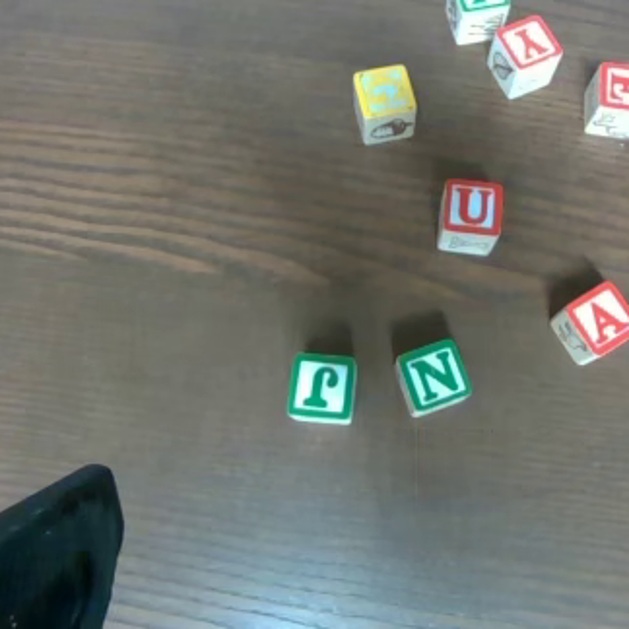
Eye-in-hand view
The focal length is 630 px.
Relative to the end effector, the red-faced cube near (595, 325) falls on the right.
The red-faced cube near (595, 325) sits 31.6cm from the camera.
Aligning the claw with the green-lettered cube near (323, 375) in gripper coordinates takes 3.8cm left and 10.2cm down.
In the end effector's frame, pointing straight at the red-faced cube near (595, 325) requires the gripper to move down.
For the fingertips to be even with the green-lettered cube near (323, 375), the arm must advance 18.1cm.
